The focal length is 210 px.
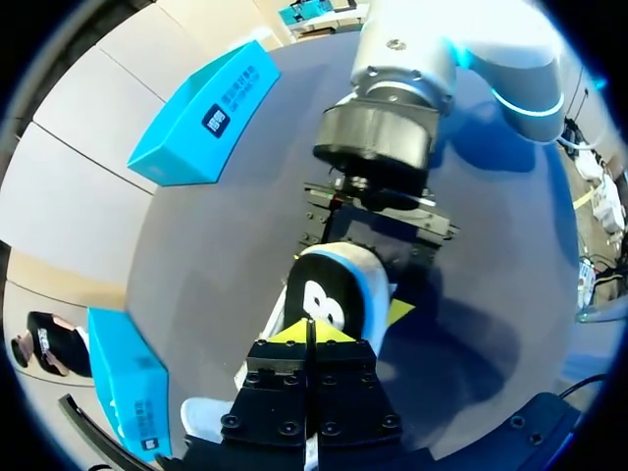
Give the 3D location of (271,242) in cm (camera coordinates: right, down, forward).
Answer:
(-5.5, 0.3, 27.6)

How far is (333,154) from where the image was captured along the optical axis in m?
0.10

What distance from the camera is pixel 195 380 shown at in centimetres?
25.9

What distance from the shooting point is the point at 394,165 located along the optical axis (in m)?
0.09

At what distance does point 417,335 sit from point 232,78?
0.53 meters

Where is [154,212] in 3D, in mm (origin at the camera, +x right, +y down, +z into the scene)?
(-442, -78, 455)

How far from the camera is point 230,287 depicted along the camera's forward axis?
0.28 m

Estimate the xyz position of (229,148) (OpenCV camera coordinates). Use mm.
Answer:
(-169, -187, 369)

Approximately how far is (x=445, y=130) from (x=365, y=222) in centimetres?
19.5

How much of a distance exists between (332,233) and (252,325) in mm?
159

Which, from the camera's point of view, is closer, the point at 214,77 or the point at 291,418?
the point at 291,418

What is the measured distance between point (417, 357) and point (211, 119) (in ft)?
1.58

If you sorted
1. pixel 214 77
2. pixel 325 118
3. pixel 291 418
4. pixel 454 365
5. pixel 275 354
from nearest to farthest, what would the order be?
pixel 291 418 → pixel 275 354 → pixel 325 118 → pixel 454 365 → pixel 214 77

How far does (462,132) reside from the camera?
0.21 metres

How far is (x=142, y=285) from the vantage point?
39.2 centimetres

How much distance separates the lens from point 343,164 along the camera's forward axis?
0.10 metres

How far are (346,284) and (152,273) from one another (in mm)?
486

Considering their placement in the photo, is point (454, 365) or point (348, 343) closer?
point (348, 343)

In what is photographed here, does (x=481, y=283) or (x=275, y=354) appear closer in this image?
(x=275, y=354)

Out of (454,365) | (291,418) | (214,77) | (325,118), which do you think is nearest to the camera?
(291,418)

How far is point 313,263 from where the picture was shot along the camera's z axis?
11.3 cm

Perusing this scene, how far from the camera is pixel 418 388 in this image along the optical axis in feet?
0.52

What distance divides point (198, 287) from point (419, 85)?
38.7 centimetres
